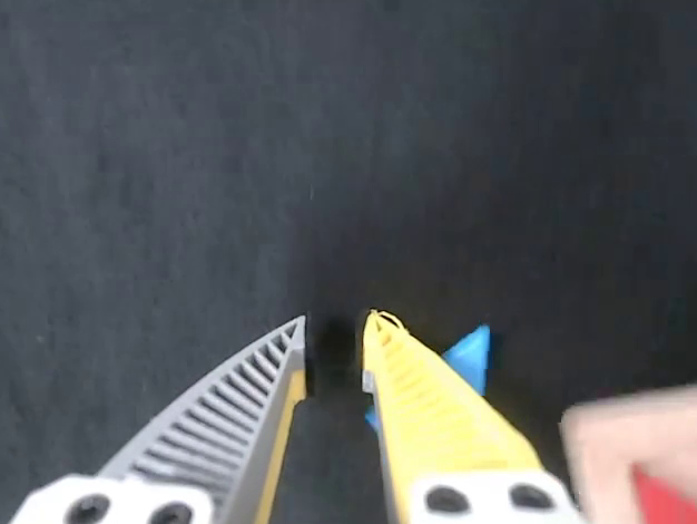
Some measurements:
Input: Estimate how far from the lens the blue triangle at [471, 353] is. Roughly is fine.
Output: That's 108 millimetres.
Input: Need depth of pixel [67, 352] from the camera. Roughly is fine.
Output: Roughly 126 millimetres.
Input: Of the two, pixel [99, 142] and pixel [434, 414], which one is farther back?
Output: Pixel [99, 142] is further away.
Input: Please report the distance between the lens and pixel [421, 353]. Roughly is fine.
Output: It's 105 millimetres away.
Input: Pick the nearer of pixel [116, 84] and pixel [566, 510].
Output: The closer one is pixel [566, 510].
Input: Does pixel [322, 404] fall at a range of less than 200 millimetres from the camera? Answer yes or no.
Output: Yes
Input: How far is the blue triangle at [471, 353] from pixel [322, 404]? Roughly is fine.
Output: My estimate is 37 millimetres.
